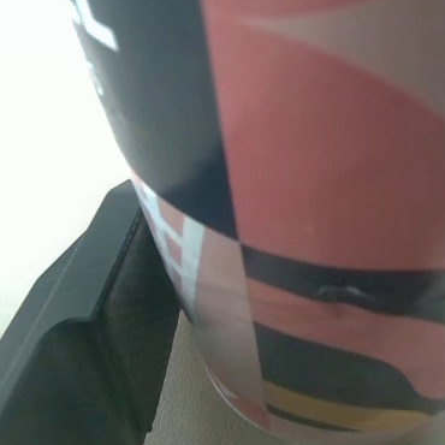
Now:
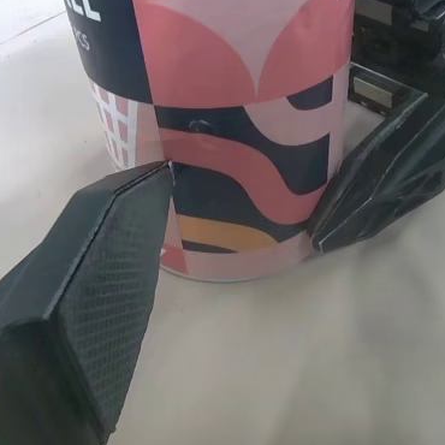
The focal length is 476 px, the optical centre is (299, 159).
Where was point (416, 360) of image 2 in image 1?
out of view
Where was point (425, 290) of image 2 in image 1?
out of view
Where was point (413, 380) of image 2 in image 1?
out of view
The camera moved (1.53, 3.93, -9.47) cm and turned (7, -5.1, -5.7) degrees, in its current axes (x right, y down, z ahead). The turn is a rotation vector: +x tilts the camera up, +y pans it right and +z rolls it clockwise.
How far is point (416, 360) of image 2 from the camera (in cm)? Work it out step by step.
Match in image 1: out of view, so can't triangulate
Depth by eye ≈ 11.5 cm
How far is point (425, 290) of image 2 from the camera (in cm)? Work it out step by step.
Match in image 1: out of view, so can't triangulate
Depth by eye ≈ 13.2 cm
